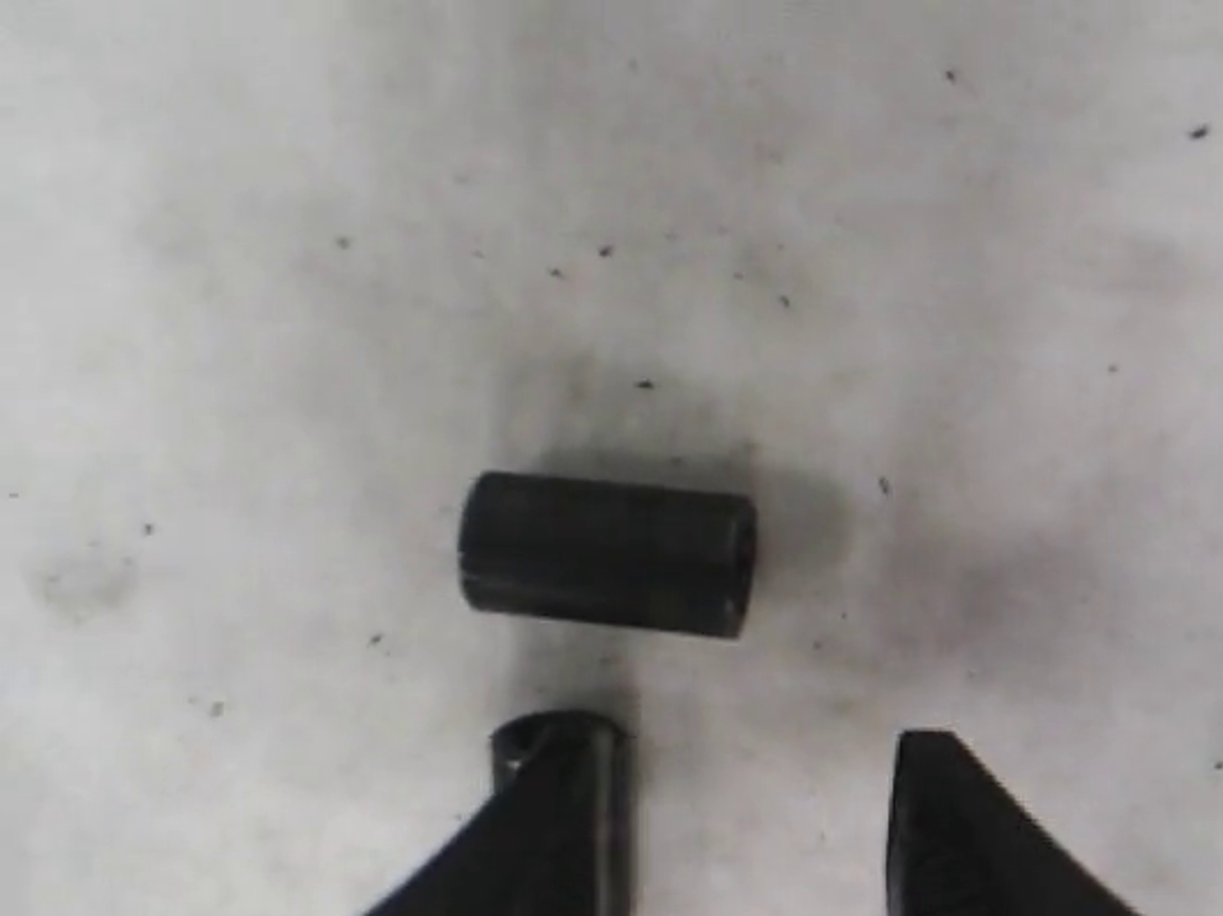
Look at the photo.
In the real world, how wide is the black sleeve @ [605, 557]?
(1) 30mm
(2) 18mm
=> 2
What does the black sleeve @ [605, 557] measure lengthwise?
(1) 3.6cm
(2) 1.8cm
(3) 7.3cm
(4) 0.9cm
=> 1
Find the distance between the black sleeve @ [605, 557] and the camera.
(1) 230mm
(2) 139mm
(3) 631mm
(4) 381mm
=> 2
